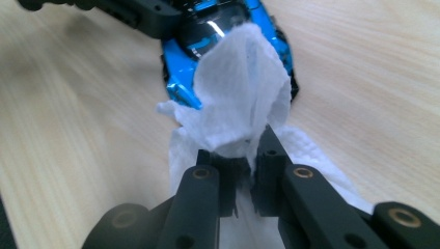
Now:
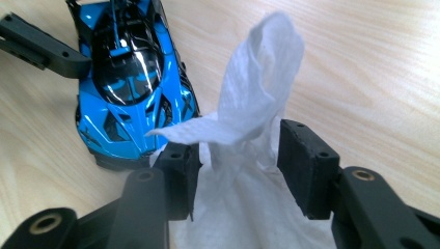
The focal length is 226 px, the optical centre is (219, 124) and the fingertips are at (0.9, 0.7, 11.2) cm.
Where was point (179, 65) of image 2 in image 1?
[269, 19]
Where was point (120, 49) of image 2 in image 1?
[205, 2]
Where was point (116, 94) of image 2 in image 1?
[201, 53]
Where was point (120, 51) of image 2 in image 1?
[205, 4]
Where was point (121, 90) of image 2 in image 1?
[206, 49]
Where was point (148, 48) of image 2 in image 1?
[233, 1]
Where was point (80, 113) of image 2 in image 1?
[168, 73]
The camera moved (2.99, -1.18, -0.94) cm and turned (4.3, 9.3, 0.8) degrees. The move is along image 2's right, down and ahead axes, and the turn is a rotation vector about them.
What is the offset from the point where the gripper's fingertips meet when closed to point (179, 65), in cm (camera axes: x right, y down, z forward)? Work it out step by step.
Same point in image 1: (269, 19)
Lens distortion: small
Without the rotation = (269, 19) rotated by (-4.3, -9.3, -0.8) degrees = (229, 41)
Shift in x = 229 - 179 = 50 px
Pixels from centre = 229 - 219 = 10 px
Depth = (focal length × move right - pixels from centre × move ahead) / shift = (226 × 2.99 - 10 × (-0.94)) / 50 = (675.74 - (-9.4)) / 50 = 685.14 / 50 = 13.7 cm
Right of the camera = (x - centre x) × depth / focal length = (179 - 219) × 13.7 / 226 = -2.4 cm
Down from the camera = (y - centre y) × depth / focal length = (65 - 124) × 13.7 / 226 = -3.6 cm
From the fingertips = (right, down, depth) - fingertips = (-2.4, -3.6, 13.7) - (0.9, 0.7, 11.2) = (-3.3, -4.3, 2.5) cm
Between the fingers? no
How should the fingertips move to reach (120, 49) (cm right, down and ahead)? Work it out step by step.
Same point in image 1: (205, 2)
Lens distortion: small
Without the rotation = (205, 2) rotated by (-4.3, -9.3, -0.8) degrees = (167, 21)
Shift in x = 167 - 120 = 47 px
Pixels from centre = 167 - 219 = -52 px
Depth = (focal length × move right - pixels from centre × move ahead) / shift = (226 × 2.99 - (-52) × (-0.94)) / 47 = (675.74 - 48.88) / 47 = 626.86 / 47 = 13.3 cm
Right of the camera = (x - centre x) × depth / focal length = (120 - 219) × 13.3 / 226 = -5.8 cm
Down from the camera = (y - centre y) × depth / focal length = (49 - 124) × 13.3 / 226 = -4.4 cm
From the fingertips = (right, down, depth) - fingertips = (-5.8, -4.4, 13.3) - (0.9, 0.7, 11.2) = (-6.7, -5.1, 2.1) cm
Between the fingers? no
